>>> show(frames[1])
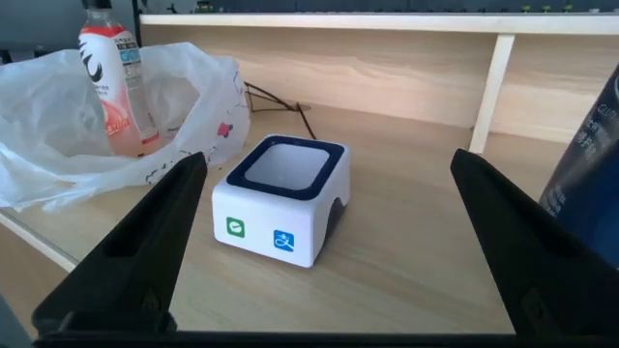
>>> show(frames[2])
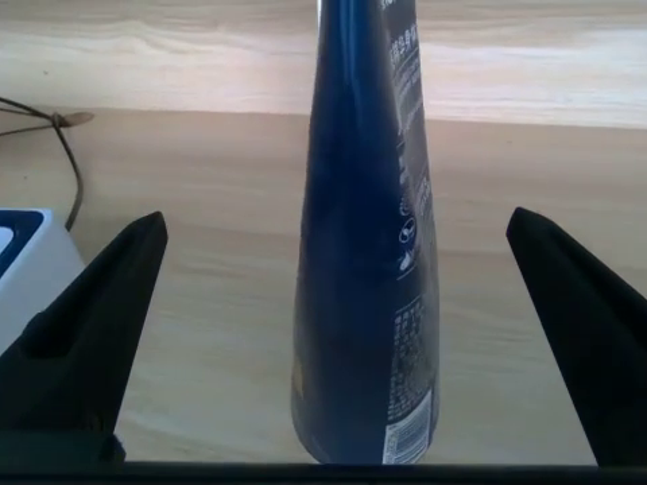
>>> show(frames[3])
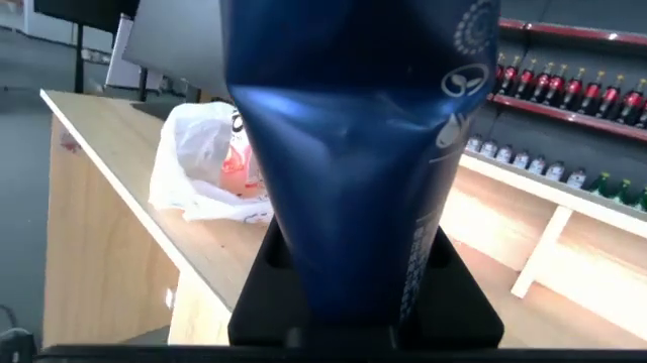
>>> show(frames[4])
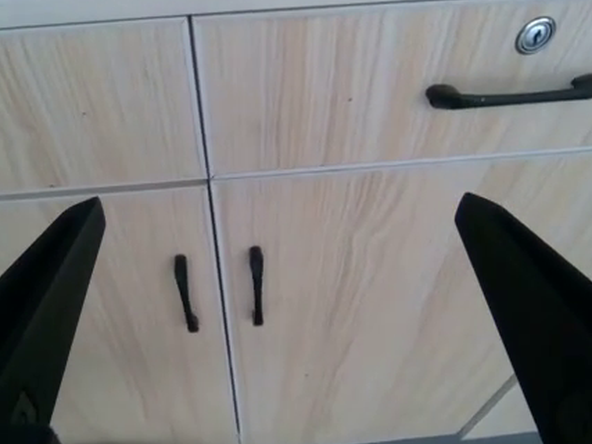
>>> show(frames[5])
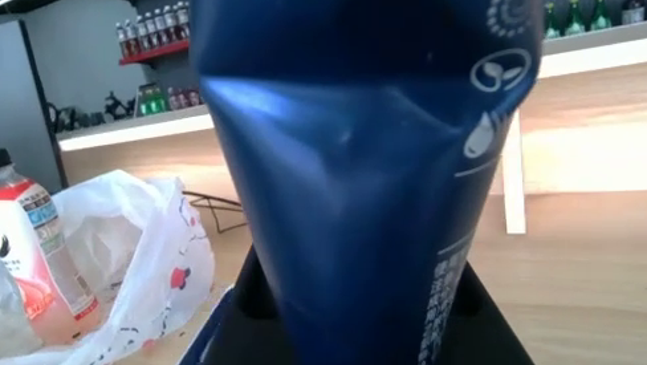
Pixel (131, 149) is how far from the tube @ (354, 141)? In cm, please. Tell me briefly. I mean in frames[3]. Roughly 71.4 cm in a straight line.
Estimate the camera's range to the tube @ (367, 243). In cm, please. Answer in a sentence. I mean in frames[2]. I'd say 9.2 cm.
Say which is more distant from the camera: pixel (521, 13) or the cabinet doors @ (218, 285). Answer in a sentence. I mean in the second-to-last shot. The cabinet doors @ (218, 285) are further away.
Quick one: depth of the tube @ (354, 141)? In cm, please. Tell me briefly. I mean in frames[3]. Looks like 4.6 cm.
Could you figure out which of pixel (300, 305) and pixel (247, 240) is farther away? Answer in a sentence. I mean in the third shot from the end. Pixel (247, 240) sits farther back.
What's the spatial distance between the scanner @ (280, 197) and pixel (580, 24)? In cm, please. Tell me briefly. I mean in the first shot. Just about 37.0 cm.
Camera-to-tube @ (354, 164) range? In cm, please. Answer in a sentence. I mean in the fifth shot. Its depth is about 4.8 cm.
